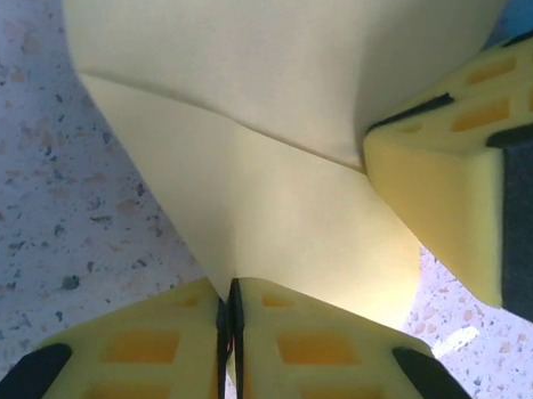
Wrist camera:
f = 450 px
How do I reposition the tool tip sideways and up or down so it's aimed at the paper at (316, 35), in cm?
Right 2 centimeters, up 5 centimeters
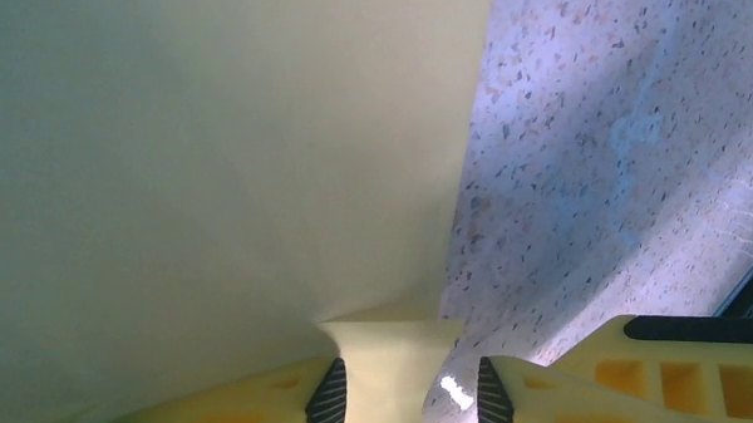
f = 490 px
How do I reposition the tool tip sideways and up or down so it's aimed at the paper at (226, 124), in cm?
Left 2 centimeters, up 5 centimeters
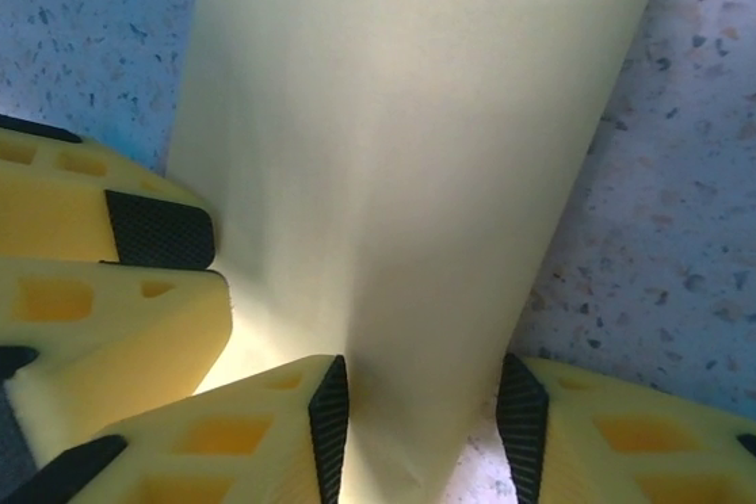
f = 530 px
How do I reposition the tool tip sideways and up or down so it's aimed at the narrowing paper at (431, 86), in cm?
Right 0 centimeters, up 5 centimeters
